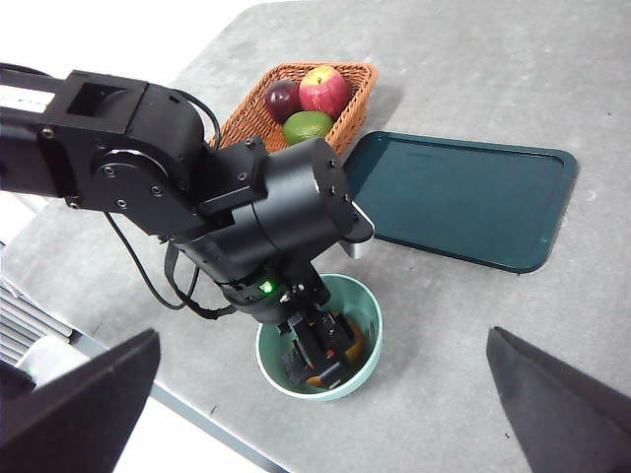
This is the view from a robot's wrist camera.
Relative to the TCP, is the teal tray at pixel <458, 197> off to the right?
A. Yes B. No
A.
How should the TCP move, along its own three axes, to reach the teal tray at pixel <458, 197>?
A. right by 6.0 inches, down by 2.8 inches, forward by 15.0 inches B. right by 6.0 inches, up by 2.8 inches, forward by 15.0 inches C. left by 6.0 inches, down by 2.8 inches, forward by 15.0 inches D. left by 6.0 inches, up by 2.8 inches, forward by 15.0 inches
A.
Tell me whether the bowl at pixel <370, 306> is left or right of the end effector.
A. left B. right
B.
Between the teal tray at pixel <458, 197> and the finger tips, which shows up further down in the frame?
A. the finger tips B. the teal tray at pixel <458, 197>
A.
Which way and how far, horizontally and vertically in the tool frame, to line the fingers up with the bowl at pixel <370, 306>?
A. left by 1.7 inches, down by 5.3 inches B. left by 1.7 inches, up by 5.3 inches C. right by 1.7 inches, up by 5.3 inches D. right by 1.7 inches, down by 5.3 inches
D.
